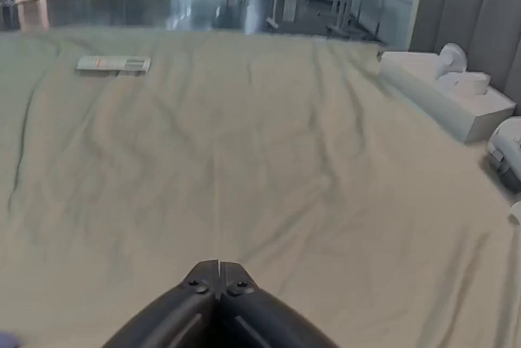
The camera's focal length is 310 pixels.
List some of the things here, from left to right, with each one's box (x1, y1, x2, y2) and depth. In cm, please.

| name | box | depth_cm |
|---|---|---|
| white remote control | [77, 56, 150, 74] | 62.8 |
| white box | [380, 51, 516, 143] | 43.4 |

